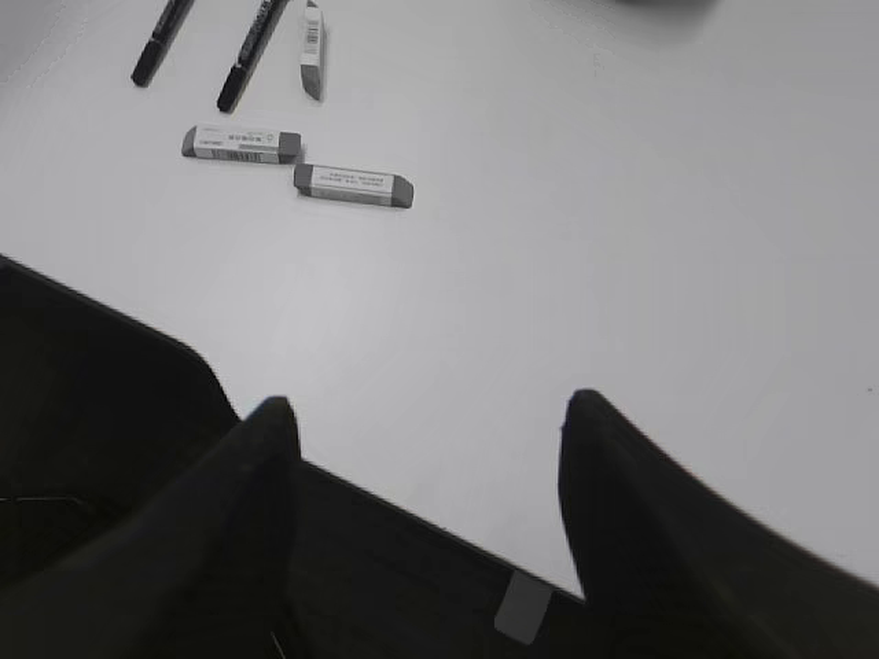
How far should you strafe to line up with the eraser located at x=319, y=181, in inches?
Left by 2.3 inches
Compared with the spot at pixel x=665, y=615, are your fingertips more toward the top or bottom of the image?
Top
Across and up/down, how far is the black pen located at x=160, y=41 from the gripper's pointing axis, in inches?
Left by 6.1 inches / up by 1.9 inches
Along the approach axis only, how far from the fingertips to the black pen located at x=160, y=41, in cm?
32.9 centimetres
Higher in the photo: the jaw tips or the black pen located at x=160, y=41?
The black pen located at x=160, y=41
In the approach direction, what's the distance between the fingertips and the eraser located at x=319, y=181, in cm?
25.8 centimetres
